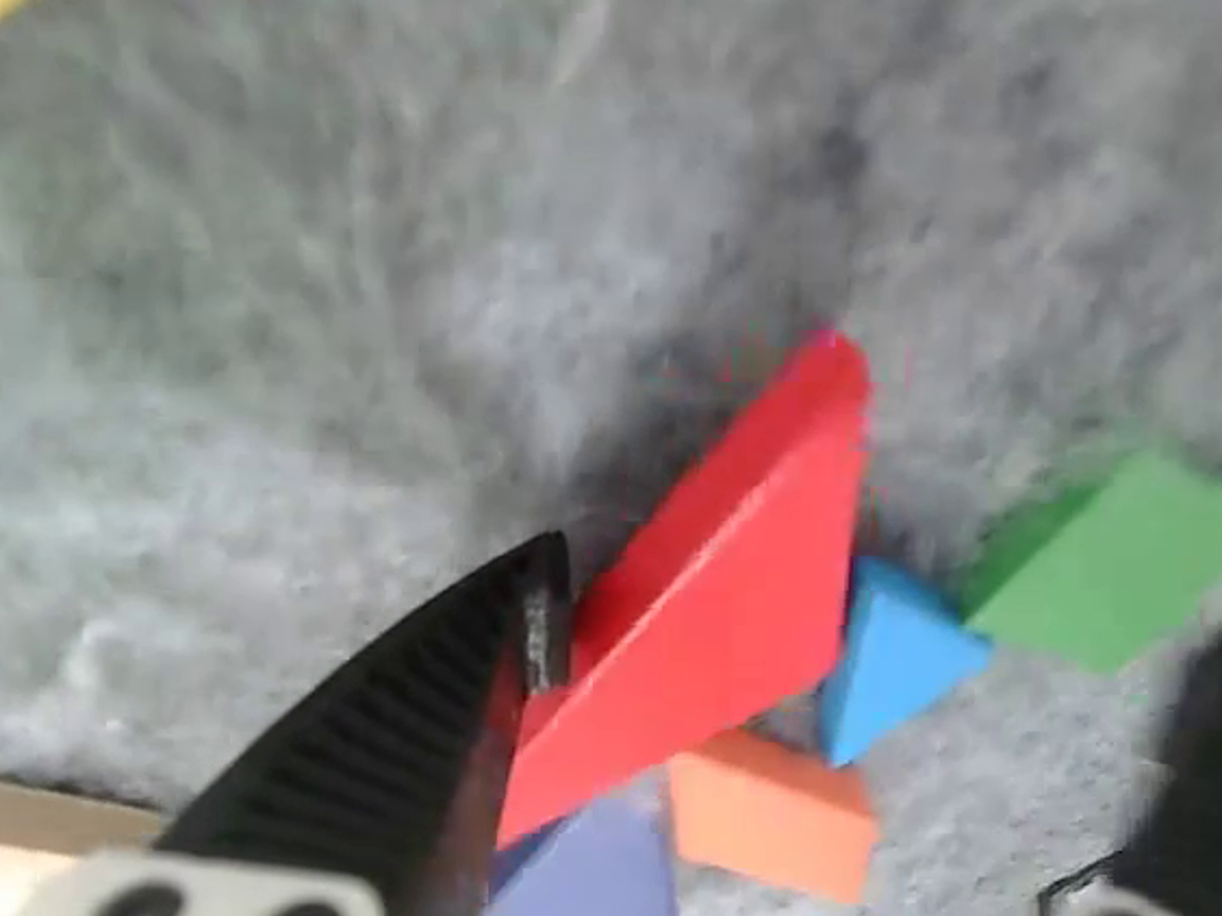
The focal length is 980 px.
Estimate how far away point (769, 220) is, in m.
0.105
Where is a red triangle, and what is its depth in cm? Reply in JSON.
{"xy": [717, 617], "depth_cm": 12.0}
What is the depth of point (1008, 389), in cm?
12.7
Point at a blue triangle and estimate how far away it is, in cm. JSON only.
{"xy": [910, 650], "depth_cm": 14.4}
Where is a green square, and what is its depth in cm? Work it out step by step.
Position in the image: (1088, 574)
Endpoints: (998, 639), (1221, 480)
Span in pixels = √((1221 − 998)² + (639 − 480)²) = 274 px
True span ≈ 3.8 cm
Depth = focal length × true span ÷ span in pixels = 980 × 3.8 ÷ 274 = 13.6 cm
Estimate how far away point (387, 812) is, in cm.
8.3
